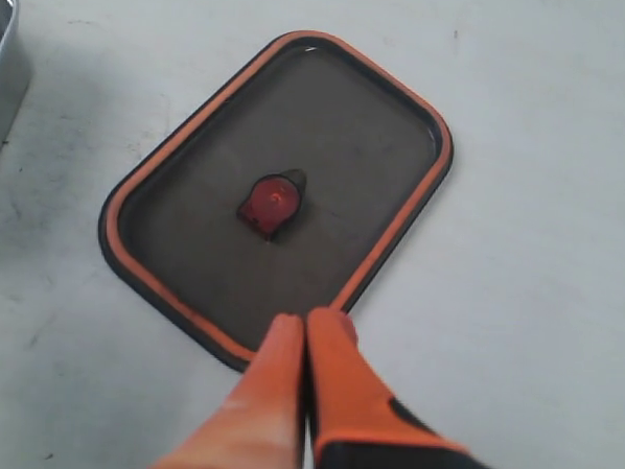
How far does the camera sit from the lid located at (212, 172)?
33.4 cm.
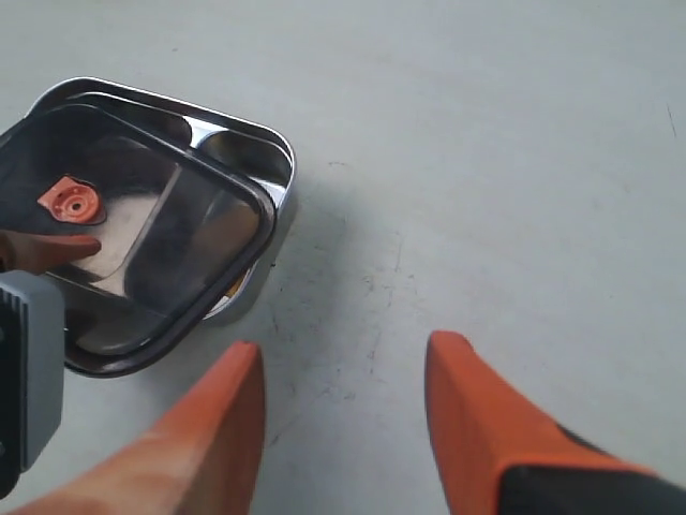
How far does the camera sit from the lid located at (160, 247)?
33.5 cm.
